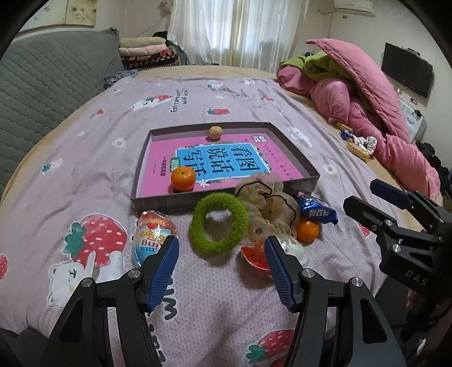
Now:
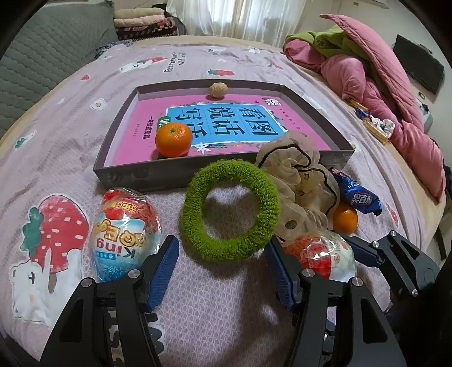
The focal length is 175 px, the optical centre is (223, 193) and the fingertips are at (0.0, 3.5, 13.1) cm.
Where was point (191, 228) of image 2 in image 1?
[196, 235]
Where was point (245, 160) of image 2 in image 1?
[227, 192]
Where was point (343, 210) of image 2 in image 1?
[305, 222]
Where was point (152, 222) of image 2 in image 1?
[174, 231]
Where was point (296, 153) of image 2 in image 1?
[261, 185]
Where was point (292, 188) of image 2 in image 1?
[260, 208]
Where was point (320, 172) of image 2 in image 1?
[280, 197]
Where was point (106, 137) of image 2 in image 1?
[134, 175]
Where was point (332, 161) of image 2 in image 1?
[300, 186]
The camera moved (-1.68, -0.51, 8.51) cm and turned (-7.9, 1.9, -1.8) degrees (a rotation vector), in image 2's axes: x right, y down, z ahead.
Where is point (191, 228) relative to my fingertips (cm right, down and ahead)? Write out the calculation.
Same point in image 1: (196, 235)
Lens distortion: small
Without the rotation = (196, 235) rotated by (7.9, -1.9, 1.8) degrees = (190, 209)
Parallax in y = 209 - 228 = -19 px
Pixels from centre = 209 - 193 = 16 px
Depth = (focal length * move down - pixels from centre * move ahead) / parallax = (175 * (-0.51) - 16 * 8.51) / (-19) = (-89.25 - 136.16) / (-19) = -225.41 / (-19) = 11.9 cm
Right of the camera = (x - centre x) * depth / focal length = (191 - 223) * 11.9 / 175 = -2.2 cm
Down from the camera = (y - centre y) * depth / focal length = (228 - 193) * 11.9 / 175 = 2.4 cm
Offset = (right, down, depth) - fingertips = (-2.2, 2.4, 11.9) - (0.0, 3.5, 13.1) = (-2.2, -1.1, -1.2) cm
If I closed now, would that point be between the fingertips? maybe
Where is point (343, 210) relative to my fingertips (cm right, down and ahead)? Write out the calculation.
Same point in image 1: (305, 222)
Lens distortion: too large to triangulate
Depth ~ 14.4 cm
Right of the camera ~ 12.1 cm
Down from the camera ~ 1.7 cm
Offset = (right, down, depth) - fingertips = (12.1, 1.7, 14.4) - (0.0, 3.5, 13.1) = (12.1, -1.8, 1.3) cm
If I closed now, would that point be between the fingertips? no
